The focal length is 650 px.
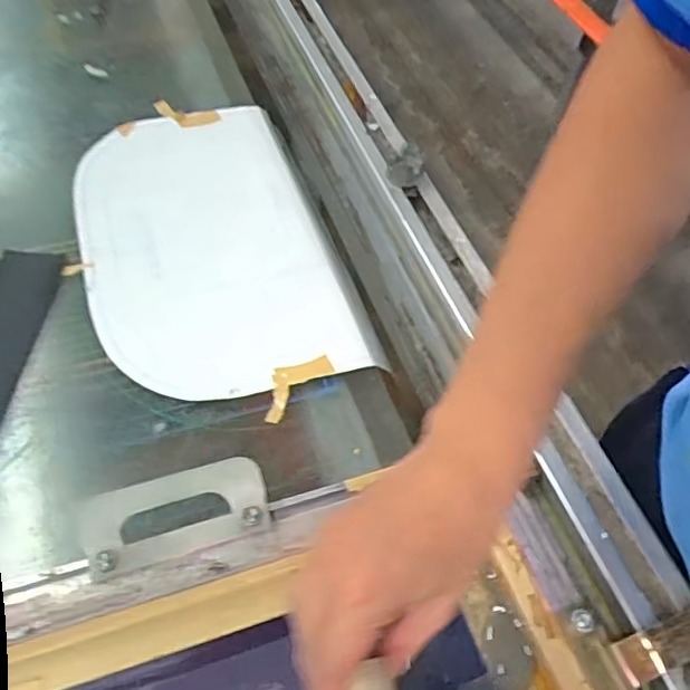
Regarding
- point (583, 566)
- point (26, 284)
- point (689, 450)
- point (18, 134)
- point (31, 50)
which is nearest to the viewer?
point (689, 450)

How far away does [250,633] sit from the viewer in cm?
42.6

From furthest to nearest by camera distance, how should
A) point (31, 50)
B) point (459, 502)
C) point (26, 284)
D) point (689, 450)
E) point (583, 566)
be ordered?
point (31, 50)
point (26, 284)
point (583, 566)
point (689, 450)
point (459, 502)

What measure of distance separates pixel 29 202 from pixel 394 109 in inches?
55.39

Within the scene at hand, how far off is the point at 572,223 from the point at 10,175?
62.1cm

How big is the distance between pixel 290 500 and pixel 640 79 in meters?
0.329

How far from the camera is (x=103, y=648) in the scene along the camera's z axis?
1.351ft

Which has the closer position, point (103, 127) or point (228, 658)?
point (228, 658)

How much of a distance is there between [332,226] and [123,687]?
0.447 metres

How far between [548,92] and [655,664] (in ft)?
6.323

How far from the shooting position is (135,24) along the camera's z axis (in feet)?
2.640

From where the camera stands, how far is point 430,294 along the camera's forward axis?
606 millimetres

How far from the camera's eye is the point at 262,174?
0.694 meters

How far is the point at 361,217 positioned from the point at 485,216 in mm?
1092

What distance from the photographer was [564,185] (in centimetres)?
32.0

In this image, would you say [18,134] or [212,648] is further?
[18,134]

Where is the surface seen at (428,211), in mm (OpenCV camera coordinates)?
(84, -134, 659)

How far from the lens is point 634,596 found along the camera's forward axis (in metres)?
0.434

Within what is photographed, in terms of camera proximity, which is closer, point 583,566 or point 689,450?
point 689,450

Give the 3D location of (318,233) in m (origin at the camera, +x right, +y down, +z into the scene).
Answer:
(-0.026, -0.111, 0.657)

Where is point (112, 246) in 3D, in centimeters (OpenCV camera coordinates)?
(-21.7, -9.2, 61.2)

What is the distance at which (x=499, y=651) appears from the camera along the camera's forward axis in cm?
42.7

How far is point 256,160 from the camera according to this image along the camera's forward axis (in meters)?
0.703
